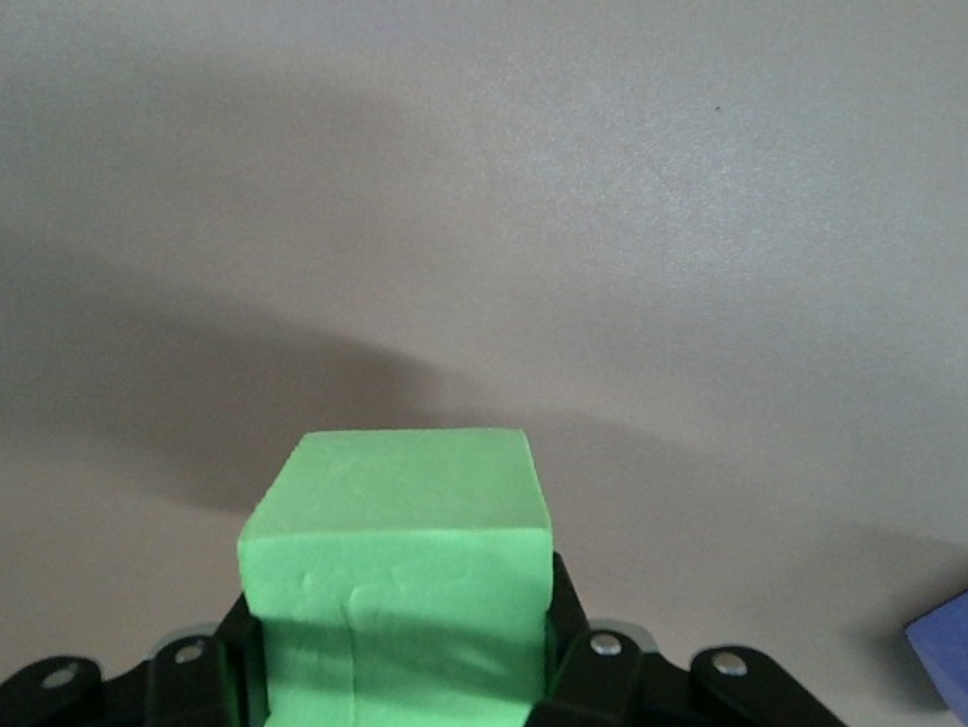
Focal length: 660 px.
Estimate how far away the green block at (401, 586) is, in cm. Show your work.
True span ≈ 5.7 cm
Endpoints: (244, 586), (550, 586)
Span in the image = 550 - 244 = 306 px
Depth = focal length * true span / span in the image = 660 * 5.7 / 306 = 12.3 cm
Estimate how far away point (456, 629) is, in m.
0.123
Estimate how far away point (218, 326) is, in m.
0.217
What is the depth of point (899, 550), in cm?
26.5
